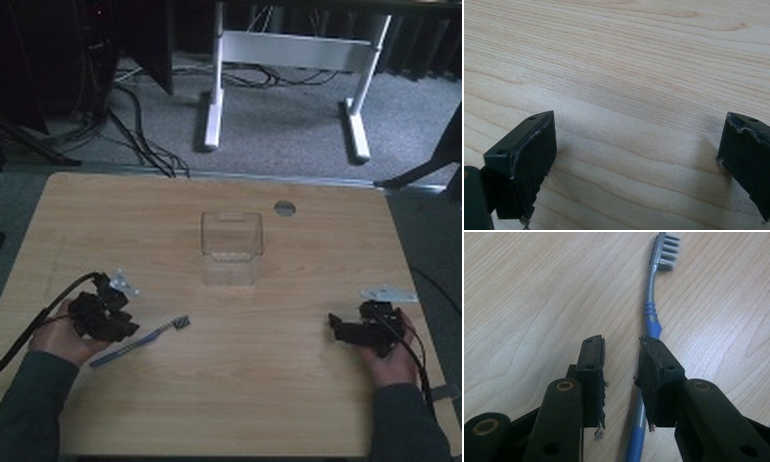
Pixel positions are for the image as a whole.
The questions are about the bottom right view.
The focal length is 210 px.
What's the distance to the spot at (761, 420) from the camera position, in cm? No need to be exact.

15

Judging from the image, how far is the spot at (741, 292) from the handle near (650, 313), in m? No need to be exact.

0.07

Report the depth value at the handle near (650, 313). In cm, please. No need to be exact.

14

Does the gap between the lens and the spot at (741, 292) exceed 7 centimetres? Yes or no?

Yes

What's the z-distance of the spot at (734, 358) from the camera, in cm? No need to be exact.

15

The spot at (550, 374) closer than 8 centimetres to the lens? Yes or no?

No

